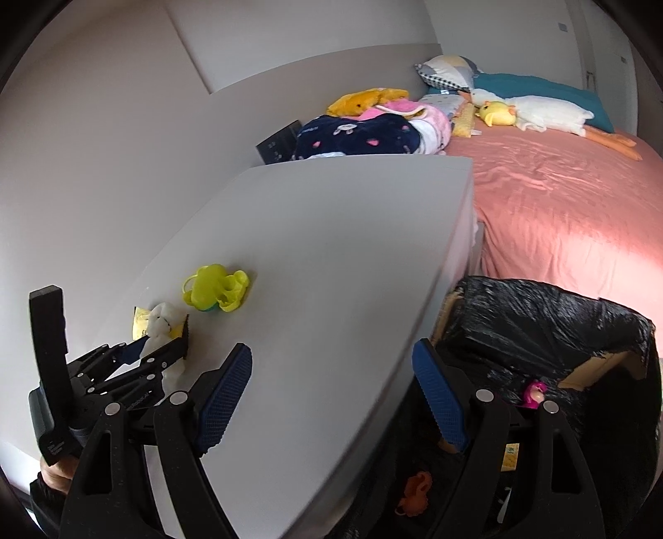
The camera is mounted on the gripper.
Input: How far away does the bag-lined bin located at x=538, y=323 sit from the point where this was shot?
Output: Approximately 0.231 m.
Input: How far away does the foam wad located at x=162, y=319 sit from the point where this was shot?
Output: Approximately 0.206 m.
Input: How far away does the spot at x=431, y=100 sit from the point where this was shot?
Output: Approximately 1.095 m.
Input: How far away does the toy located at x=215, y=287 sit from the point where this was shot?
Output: Approximately 0.236 m.
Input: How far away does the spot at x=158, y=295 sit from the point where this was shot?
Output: Approximately 0.322 m.
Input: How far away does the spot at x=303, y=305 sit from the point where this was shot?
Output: Approximately 0.212 m.
